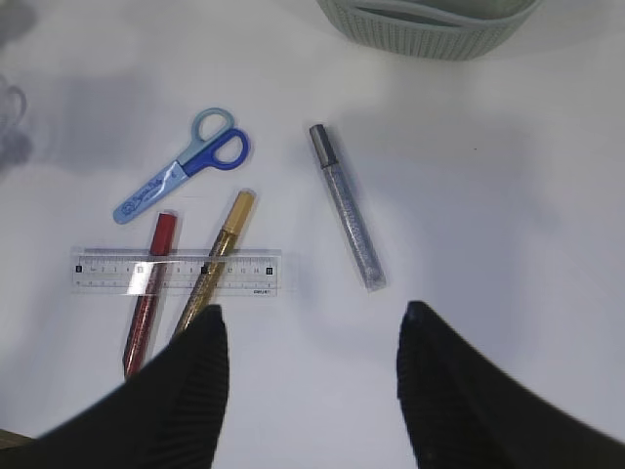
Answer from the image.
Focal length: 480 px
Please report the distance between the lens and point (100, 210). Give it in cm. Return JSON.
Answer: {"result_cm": 39.1}
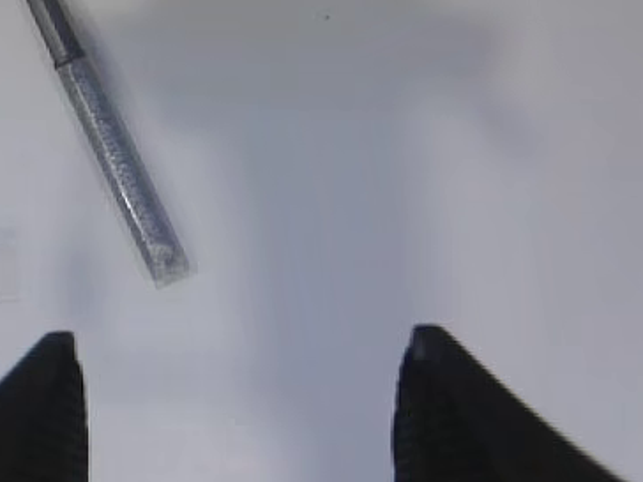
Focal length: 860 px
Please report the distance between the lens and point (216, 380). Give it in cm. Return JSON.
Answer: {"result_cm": 35.3}
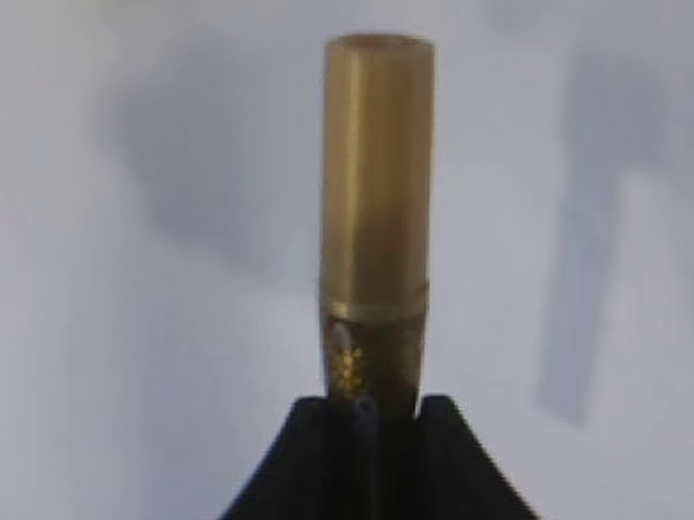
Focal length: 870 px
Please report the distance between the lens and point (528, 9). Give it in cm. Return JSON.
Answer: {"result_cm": 21.3}
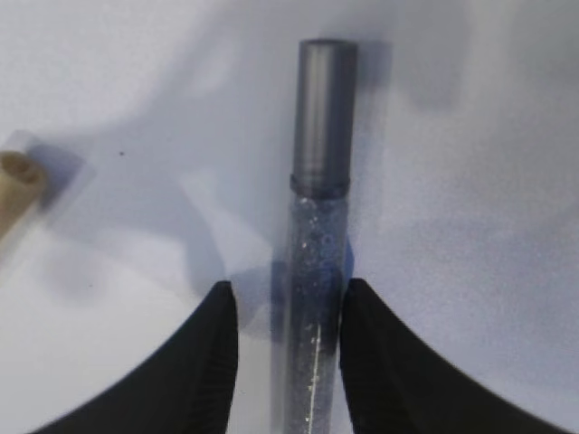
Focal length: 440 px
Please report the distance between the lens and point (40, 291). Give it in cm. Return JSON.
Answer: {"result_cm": 11.9}
